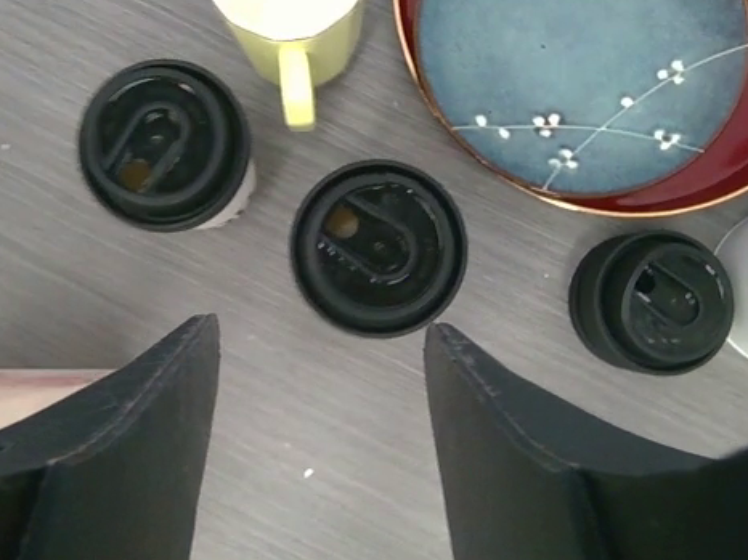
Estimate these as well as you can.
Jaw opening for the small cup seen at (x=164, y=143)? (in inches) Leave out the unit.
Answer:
3.3
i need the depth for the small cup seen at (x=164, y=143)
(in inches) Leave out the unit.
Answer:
12.2
